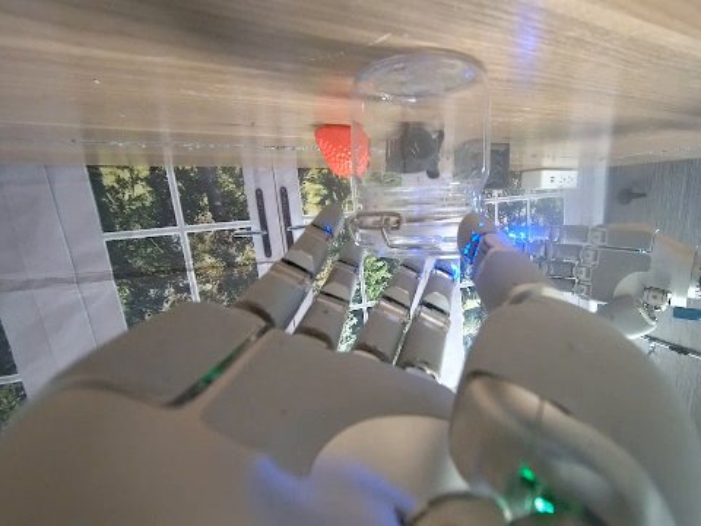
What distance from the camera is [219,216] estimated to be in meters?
0.660

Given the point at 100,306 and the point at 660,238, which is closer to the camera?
the point at 660,238

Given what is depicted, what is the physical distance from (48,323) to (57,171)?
229mm

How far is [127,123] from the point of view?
0.948ft

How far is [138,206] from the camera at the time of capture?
2.064 feet

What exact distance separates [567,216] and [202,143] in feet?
3.208

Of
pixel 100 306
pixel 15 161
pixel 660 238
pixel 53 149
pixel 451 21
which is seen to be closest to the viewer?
pixel 451 21

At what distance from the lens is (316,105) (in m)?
0.236

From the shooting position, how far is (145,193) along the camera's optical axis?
62.9 cm

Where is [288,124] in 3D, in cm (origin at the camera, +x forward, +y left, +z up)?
(29.6, 5.0, 10.9)

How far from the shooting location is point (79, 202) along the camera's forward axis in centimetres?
61.0

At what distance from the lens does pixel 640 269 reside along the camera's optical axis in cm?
30.4

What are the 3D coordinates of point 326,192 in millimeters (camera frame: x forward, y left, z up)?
(702, 44, 135)

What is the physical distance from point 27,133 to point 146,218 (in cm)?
31.0

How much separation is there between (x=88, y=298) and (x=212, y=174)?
0.922 feet

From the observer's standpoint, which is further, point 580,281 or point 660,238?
point 580,281

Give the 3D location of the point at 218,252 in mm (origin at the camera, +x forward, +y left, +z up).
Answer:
(668, 242, 17)

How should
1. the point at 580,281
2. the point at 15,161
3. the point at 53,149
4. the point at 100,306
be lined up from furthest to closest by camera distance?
1. the point at 100,306
2. the point at 15,161
3. the point at 53,149
4. the point at 580,281

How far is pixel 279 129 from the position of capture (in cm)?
31.4

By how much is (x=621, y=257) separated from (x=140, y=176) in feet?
2.373

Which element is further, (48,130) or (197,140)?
(197,140)

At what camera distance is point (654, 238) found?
297 mm

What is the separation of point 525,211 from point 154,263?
2.871 feet
